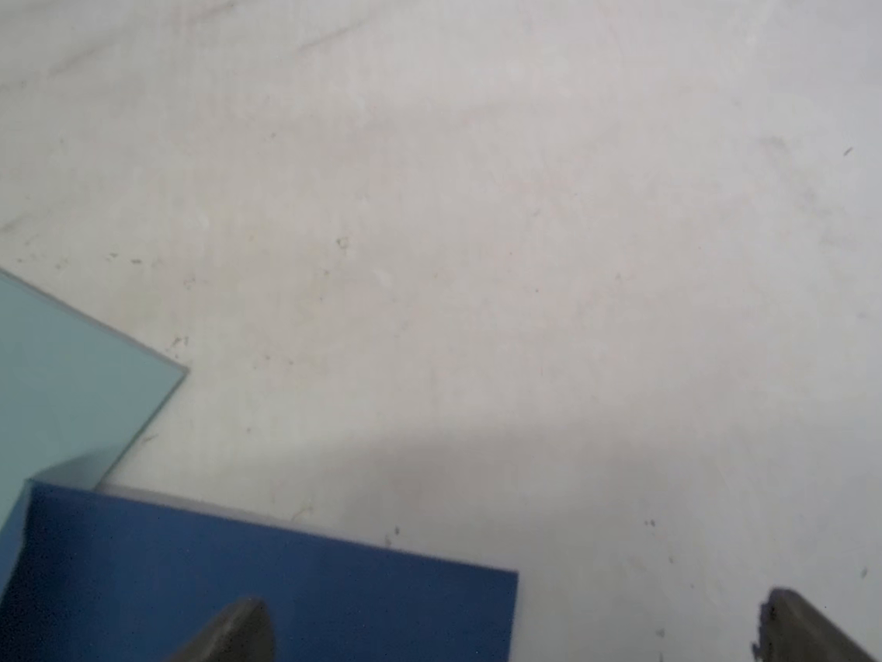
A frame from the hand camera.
Q: do i go right to grab the dark blue envelope located at (376, 636)?
A: nope
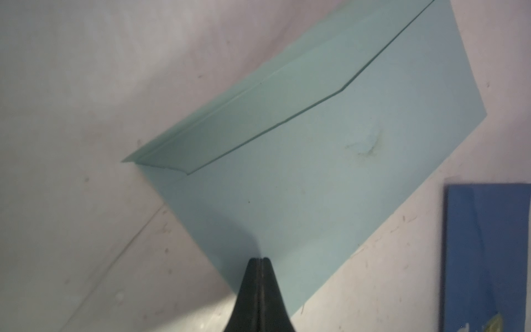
Q: do i go right to grab the pale green envelope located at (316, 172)?
A: yep
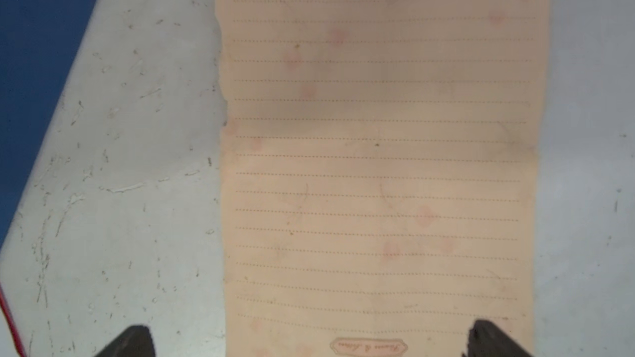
Q: do i go right to grab the letter paper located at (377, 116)?
A: yep
